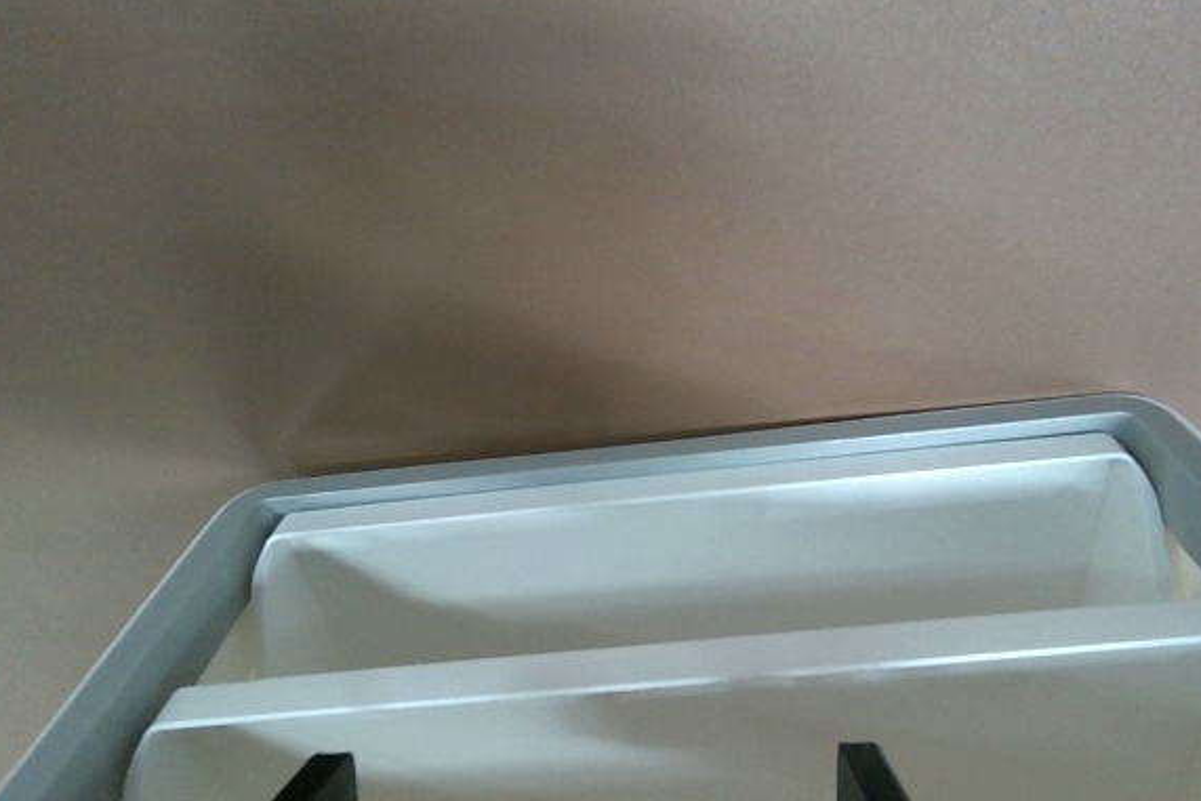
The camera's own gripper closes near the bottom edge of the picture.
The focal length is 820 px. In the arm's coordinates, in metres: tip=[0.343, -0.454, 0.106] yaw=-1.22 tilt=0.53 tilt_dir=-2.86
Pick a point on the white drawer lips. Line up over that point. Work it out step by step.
White drawer lips: at (709, 680)
Where the gripper would land: (608, 711)
Gap right in the image ~ 0.022 m
Gap up in the image ~ 0.008 m
Image right, in the arm's axes = (cos(yaw), sin(yaw)) = (cos(-1.22), sin(-1.22)) = (0.344, -0.939)
Image up, in the arm's axes = (-sin(yaw), cos(yaw)) = (0.939, 0.344)
Move = gap right * image right + gap up * image up = 0.022 * (0.344, -0.939) + 0.008 * (0.939, 0.344) = (0.015, -0.018) m
New position = tip + move = (0.343, -0.454) + (0.015, -0.018) = (0.358, -0.472) m
Length of the move = sqrt(0.015**2 + (-0.018)**2) = 0.023 m
Lined up already (within 0.02 m)? 0.023 >= 0.02, so no
